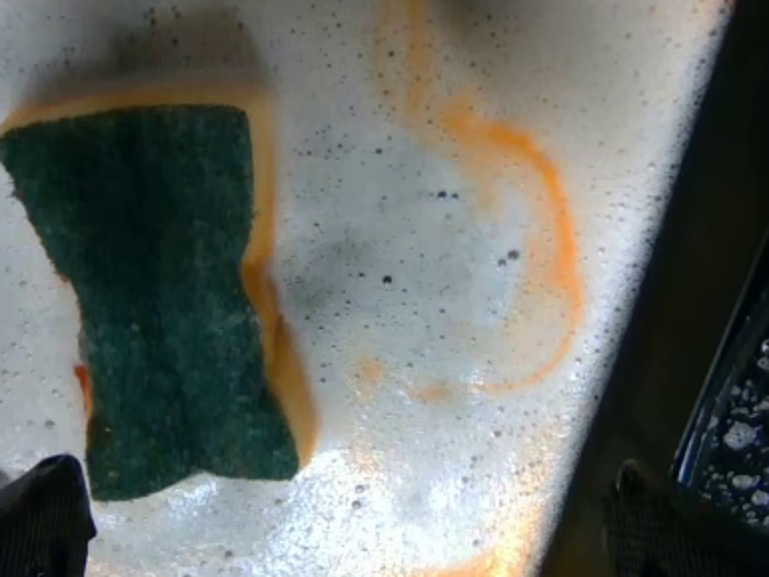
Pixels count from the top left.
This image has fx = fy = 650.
how far is the hand from the green sponge near [162, 294] at the finger tips
2.5 inches.
